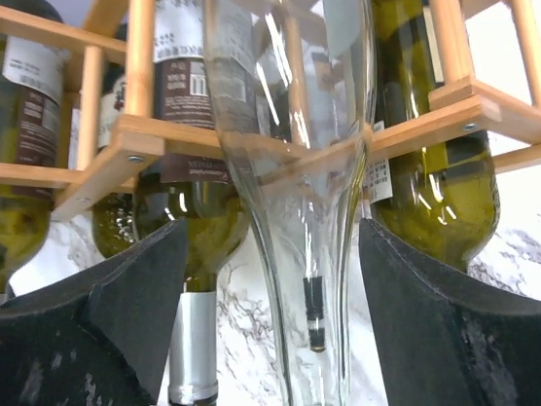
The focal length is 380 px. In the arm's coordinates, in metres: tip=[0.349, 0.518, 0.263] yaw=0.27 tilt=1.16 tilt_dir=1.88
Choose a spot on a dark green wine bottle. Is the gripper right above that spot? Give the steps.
Dark green wine bottle: at (113, 212)
Where the gripper would land: (276, 232)
Offset right in the picture ≈ -0.149 m
Offset up in the picture ≈ 0.039 m
Picture right, in the arm's axes = (cos(yaw), sin(yaw)) = (cos(0.27), sin(0.27)) = (0.964, 0.267)
Picture up, in the arm's axes = (-sin(yaw), cos(yaw)) = (-0.267, 0.964)
Move = offset right · picture right + offset up · picture up = -0.149 · (0.964, 0.267) + 0.039 · (-0.267, 0.964) = (-0.154, -0.002) m
Target = tip + move = (0.349, 0.518) + (-0.154, -0.002) = (0.195, 0.516) m
Length of the move = √((-0.154)² + (-0.002)²) = 0.154 m
Lined up (within 0.02 m)? 0.154 ≥ 0.02, so no
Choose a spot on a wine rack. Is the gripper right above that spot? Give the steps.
Wine rack: at (465, 105)
Where the gripper would land: (276, 232)
Offset right in the picture ≈ 0.078 m
Offset up in the picture ≈ 0.047 m
Picture right, in the arm's axes = (cos(yaw), sin(yaw)) = (cos(0.27), sin(0.27)) = (0.964, 0.267)
Picture up, in the arm's axes = (-sin(yaw), cos(yaw)) = (-0.267, 0.964)
Move = offset right · picture right + offset up · picture up = 0.078 · (0.964, 0.267) + 0.047 · (-0.267, 0.964) = (0.063, 0.066) m
Target = tip + move = (0.349, 0.518) + (0.063, 0.066) = (0.412, 0.584) m
Length of the move = √(0.063² + 0.066²) = 0.091 m
Lined up (within 0.02 m)? 0.091 ≥ 0.02, so no
